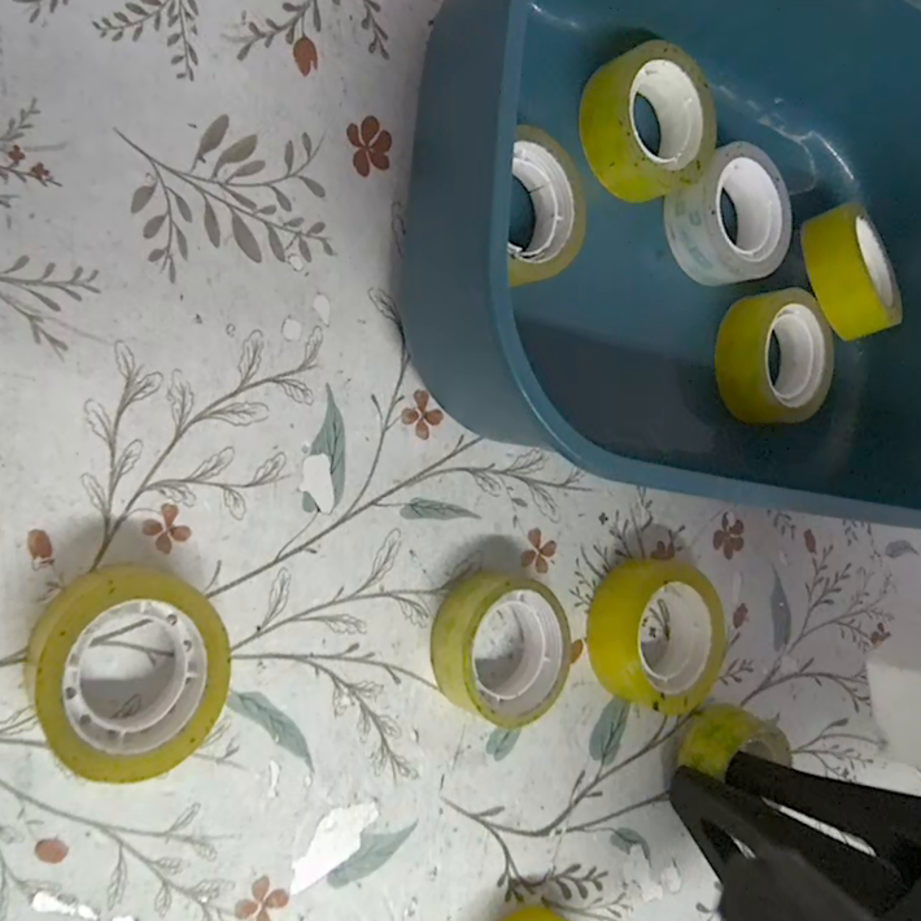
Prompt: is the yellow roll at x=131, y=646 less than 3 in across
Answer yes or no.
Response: yes

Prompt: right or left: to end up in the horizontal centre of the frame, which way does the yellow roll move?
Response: right

